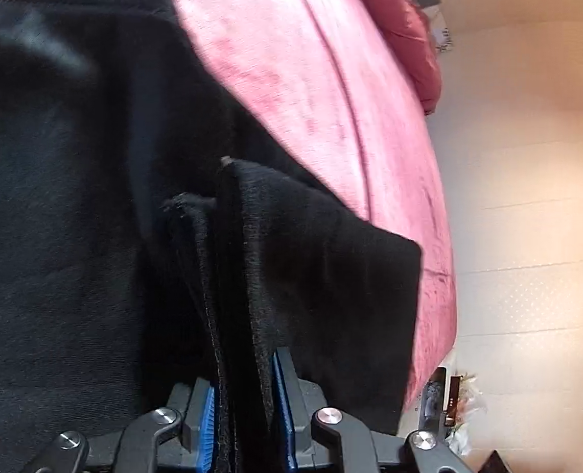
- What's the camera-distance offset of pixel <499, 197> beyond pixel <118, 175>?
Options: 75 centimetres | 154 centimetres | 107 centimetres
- 154 centimetres
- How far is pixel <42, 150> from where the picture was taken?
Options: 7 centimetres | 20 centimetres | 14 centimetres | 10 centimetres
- 7 centimetres
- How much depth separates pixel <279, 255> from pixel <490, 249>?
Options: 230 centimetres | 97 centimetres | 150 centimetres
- 150 centimetres
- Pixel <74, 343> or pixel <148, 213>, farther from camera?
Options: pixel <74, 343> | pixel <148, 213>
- pixel <148, 213>
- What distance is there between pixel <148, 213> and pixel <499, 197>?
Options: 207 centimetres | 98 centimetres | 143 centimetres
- 207 centimetres
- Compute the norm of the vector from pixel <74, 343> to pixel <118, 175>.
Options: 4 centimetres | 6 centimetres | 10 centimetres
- 6 centimetres
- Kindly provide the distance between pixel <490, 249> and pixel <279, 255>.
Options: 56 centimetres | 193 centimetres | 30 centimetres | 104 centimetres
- 193 centimetres
